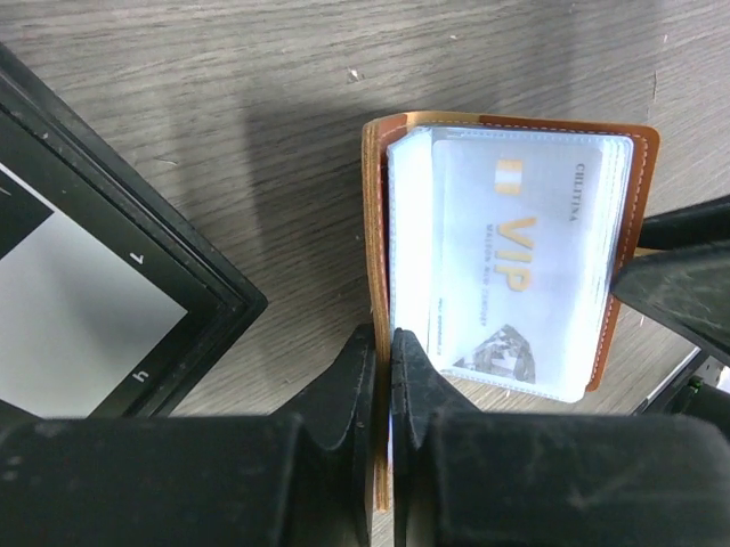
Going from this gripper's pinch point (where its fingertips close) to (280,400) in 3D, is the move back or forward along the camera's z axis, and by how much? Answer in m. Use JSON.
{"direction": "forward", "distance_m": 0.023}

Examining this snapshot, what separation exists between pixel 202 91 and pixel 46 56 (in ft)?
0.109

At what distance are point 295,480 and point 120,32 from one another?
0.381 feet

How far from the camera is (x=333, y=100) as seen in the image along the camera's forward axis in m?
0.151

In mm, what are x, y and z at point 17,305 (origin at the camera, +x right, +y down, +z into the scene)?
(-68, 6, 99)

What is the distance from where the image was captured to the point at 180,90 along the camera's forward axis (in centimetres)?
12.5

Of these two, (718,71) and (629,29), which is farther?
(718,71)

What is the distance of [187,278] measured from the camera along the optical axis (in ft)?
0.389

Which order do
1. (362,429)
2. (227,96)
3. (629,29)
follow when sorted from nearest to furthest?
(362,429) < (227,96) < (629,29)

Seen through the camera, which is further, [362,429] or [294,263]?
[294,263]

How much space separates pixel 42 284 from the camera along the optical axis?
101mm

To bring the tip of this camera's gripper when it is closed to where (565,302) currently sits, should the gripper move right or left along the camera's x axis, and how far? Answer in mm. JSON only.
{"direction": "right", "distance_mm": 63}

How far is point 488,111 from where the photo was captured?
192 millimetres

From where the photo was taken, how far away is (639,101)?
261 mm

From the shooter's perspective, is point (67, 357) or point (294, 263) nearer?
point (67, 357)

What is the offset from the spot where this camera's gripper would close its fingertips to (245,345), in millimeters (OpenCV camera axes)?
(-42, 4, 8)

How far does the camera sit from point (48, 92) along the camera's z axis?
0.302ft

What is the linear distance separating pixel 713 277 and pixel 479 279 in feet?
0.232

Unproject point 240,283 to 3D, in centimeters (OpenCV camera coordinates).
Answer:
(-3.1, 0.2, 12.6)

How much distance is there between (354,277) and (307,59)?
73mm

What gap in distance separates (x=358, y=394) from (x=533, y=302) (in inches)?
3.90

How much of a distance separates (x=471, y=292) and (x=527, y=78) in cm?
9.6

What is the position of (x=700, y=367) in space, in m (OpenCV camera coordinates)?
(0.323, 0.091, 0.453)

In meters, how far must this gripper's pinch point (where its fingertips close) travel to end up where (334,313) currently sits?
0.031

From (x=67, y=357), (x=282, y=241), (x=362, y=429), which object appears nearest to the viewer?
(x=362, y=429)

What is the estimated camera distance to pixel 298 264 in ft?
0.526

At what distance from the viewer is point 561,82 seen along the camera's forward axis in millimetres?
216
